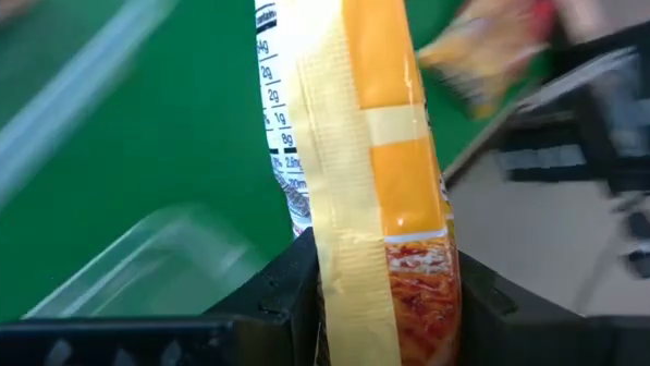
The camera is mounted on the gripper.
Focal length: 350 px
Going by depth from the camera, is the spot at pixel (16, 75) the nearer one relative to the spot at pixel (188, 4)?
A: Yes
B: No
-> A
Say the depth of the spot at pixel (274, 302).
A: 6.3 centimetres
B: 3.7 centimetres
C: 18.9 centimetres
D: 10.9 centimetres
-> A
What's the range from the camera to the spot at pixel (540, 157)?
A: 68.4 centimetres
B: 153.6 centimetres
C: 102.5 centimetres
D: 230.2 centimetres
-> A
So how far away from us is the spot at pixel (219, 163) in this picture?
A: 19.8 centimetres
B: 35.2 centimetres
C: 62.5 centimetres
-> B
